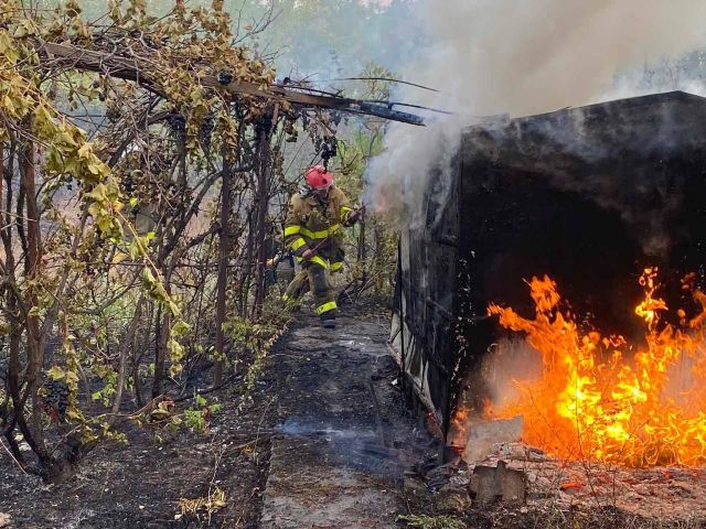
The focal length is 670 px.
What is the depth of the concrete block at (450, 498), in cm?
435.9
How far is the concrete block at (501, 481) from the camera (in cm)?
427.3
